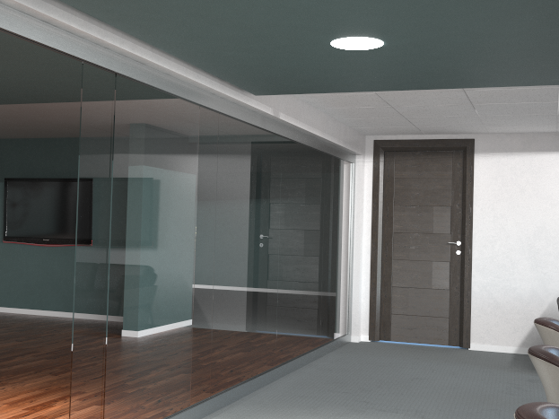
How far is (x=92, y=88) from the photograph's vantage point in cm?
361

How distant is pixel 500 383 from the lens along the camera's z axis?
635 centimetres

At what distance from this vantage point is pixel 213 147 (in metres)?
4.91

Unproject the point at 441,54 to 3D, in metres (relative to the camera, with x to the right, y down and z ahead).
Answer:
(0.79, -0.76, 3.94)

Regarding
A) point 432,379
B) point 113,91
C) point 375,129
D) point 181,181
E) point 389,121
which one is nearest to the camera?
point 113,91

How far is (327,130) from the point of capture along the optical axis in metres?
7.09

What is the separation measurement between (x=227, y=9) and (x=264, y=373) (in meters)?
3.34

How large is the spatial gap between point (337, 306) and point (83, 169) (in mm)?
4761

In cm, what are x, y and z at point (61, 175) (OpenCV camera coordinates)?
(-271, -42, 979)

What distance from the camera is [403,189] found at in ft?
27.9

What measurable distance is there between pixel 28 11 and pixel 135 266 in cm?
145

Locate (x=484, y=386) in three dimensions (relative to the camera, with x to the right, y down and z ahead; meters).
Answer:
(1.57, 1.36, 6.21)

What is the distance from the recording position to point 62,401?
5092 millimetres

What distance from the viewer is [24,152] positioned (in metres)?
9.97

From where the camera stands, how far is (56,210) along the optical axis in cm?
968

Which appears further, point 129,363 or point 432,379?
point 432,379

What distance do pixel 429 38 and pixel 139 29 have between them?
4.28ft

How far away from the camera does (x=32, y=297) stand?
986 cm

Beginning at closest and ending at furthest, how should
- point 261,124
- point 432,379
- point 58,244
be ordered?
point 261,124 < point 432,379 < point 58,244

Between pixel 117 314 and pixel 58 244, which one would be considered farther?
pixel 58 244

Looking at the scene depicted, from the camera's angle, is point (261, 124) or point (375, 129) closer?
point (261, 124)

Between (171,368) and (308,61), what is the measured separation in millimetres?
1840

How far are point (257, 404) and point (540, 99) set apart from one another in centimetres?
309
